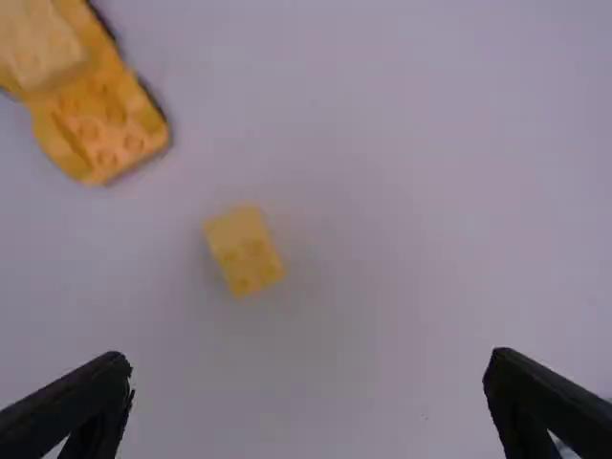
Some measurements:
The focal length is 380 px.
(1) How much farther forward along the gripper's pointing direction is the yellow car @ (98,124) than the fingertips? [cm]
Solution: 12.3 cm
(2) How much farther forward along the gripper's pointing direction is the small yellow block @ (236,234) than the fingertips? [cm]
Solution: 12.0 cm
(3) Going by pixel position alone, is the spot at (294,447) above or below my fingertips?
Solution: below
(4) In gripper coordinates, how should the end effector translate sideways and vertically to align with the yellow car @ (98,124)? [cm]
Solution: 10.7 cm left, then 4.0 cm up
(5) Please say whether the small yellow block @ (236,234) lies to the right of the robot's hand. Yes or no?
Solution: no
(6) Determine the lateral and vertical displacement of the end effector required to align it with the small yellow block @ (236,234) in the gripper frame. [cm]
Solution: 4.1 cm left, then 2.0 cm down
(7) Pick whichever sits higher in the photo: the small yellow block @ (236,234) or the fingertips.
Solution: the small yellow block @ (236,234)
